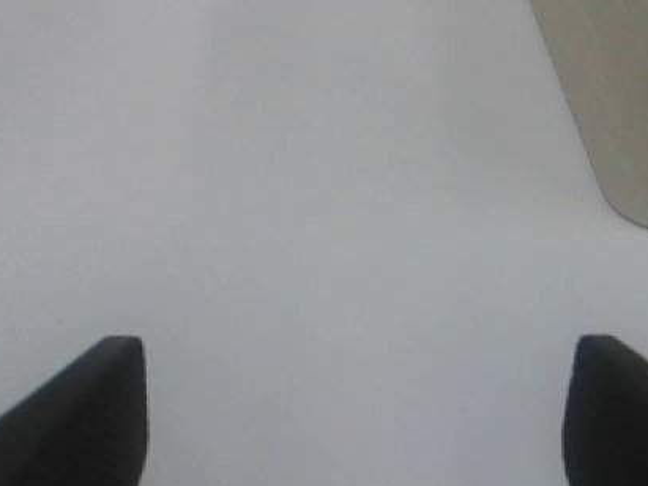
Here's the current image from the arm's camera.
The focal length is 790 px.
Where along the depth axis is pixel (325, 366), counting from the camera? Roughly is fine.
15 inches

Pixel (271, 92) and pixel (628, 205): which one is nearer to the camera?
pixel (628, 205)

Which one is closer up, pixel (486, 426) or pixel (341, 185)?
pixel (486, 426)

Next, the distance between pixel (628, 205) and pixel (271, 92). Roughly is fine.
9 inches

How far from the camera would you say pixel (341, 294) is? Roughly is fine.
16 inches

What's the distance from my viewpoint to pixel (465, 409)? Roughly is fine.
15 inches

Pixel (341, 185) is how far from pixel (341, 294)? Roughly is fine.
3 inches

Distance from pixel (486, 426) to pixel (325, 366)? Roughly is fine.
3 inches

